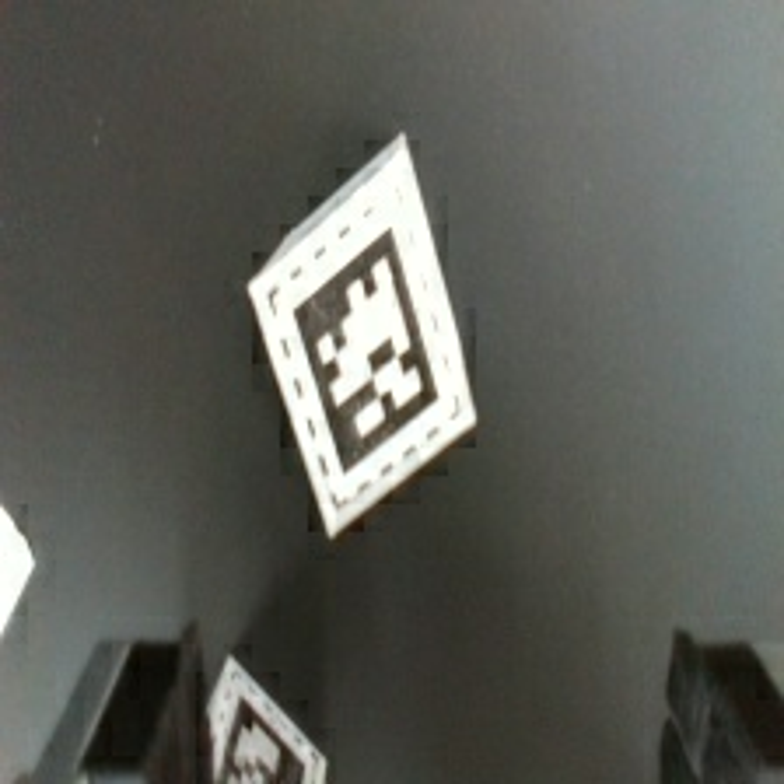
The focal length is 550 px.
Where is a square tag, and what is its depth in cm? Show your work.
Location: (355, 313)
Opposite edges: (273, 362), (448, 312)
Size in the image = √((448 − 273)² + (362 − 312)²) = 182 px
Actual size ≈ 3.2 cm
Depth = focal length × actual size ÷ size in the image = 550 × 3.2 ÷ 182 = 9.7 cm
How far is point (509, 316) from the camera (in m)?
0.13
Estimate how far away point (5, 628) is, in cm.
14.5
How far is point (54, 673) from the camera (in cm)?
14.7
